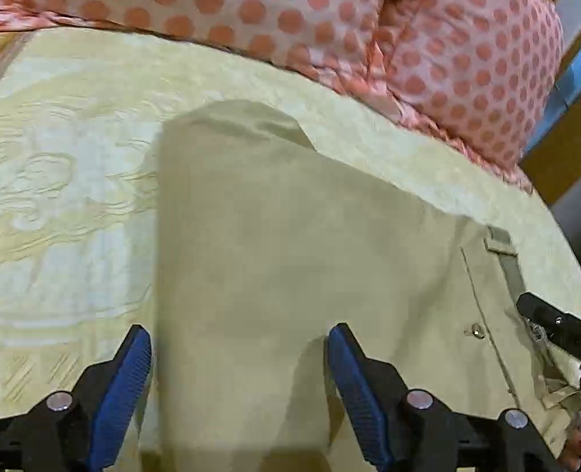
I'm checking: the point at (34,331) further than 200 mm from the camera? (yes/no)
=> No
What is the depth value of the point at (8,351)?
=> Around 90 mm
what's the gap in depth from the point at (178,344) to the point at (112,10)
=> Around 137 mm
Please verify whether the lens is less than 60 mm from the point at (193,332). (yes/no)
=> No
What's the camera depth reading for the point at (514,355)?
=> Around 221 mm
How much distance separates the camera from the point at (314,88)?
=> Around 370 mm
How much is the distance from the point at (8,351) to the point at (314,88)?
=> Around 370 mm
